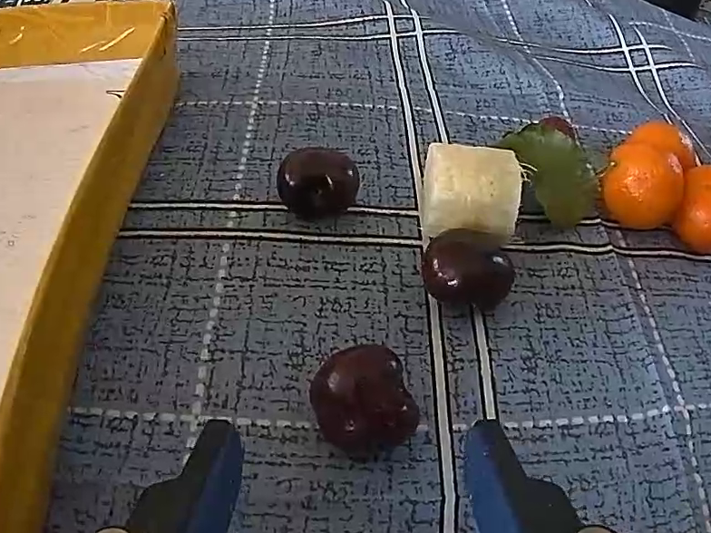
Input: The camera defines the axes x right, y down, z forward. What's the position of the dark purple round plum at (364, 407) relative to it in m?
Output: 0.003, 0.030, 0.138
